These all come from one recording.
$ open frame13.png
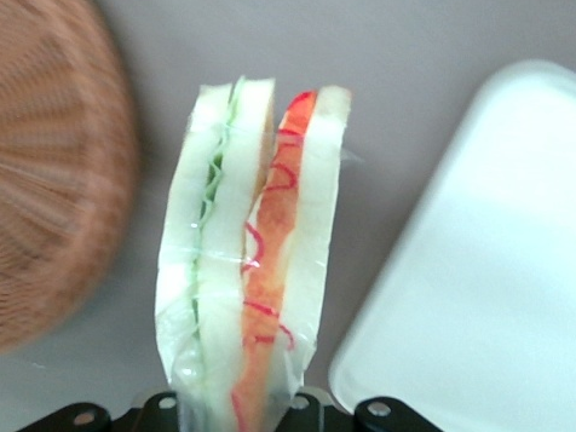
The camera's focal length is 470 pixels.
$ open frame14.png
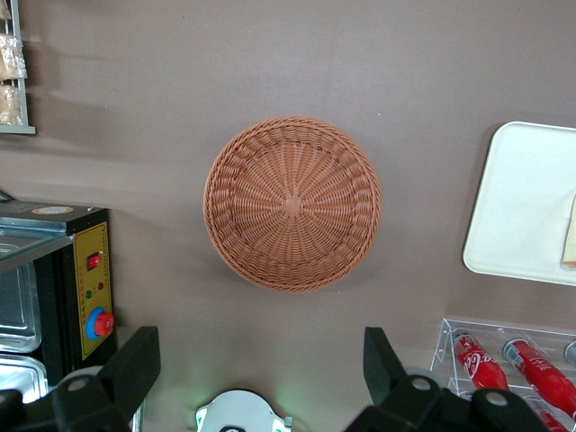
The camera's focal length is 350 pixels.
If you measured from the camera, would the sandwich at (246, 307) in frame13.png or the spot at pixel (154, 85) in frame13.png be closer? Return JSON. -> {"estimate": "sandwich at (246, 307) in frame13.png"}
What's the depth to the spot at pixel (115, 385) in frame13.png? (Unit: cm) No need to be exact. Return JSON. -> {"estimate_cm": 36}
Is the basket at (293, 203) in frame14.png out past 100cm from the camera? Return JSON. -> {"estimate": false}
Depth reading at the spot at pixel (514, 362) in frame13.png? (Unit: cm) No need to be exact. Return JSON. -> {"estimate_cm": 34}
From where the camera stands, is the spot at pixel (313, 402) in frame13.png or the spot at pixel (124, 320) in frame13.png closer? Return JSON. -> {"estimate": "spot at pixel (313, 402) in frame13.png"}
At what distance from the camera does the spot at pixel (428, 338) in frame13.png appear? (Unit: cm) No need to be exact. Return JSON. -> {"estimate_cm": 34}
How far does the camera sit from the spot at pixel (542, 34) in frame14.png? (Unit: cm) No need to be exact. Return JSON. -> {"estimate_cm": 54}
